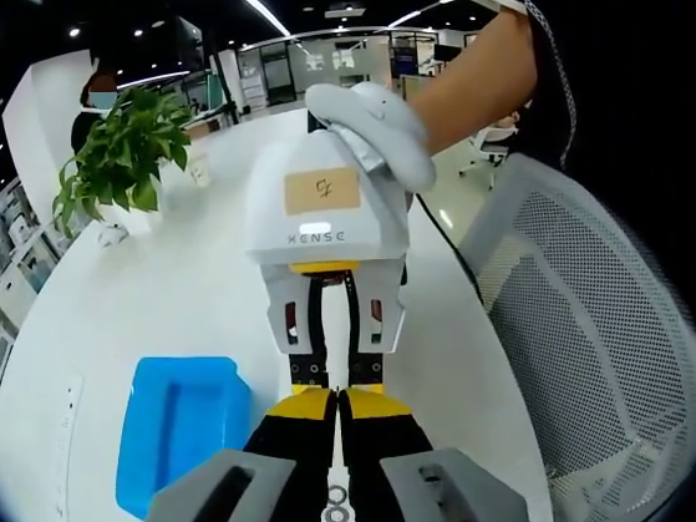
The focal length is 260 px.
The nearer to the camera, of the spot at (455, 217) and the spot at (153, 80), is the spot at (455, 217).
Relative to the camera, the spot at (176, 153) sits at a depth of 444 millimetres.
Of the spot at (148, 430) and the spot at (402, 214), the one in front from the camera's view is the spot at (402, 214).
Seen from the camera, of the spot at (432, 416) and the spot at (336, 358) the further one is the spot at (336, 358).
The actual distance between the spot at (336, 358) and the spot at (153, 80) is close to 6726 millimetres.
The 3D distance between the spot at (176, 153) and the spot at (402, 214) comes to 555 millimetres.
